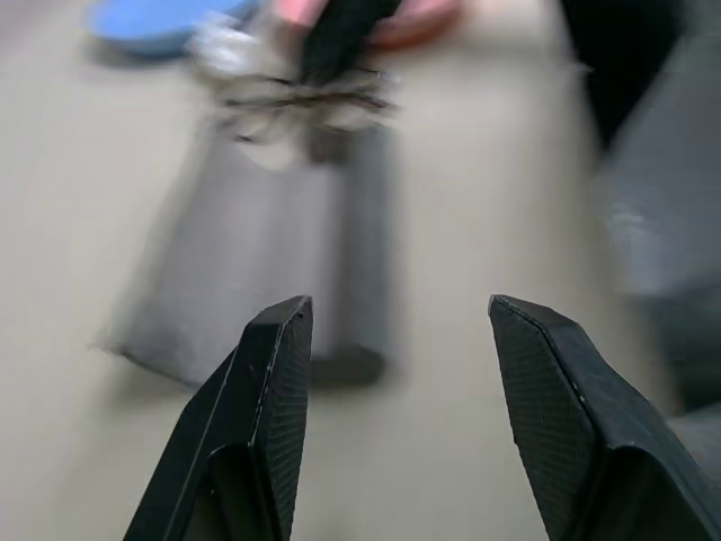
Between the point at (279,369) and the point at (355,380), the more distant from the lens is the point at (355,380).
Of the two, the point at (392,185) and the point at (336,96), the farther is the point at (336,96).
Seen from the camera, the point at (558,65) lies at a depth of 322mm.
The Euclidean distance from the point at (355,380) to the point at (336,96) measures 232mm.
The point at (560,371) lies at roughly 68mm from the camera.
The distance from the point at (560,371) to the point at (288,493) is 48mm.
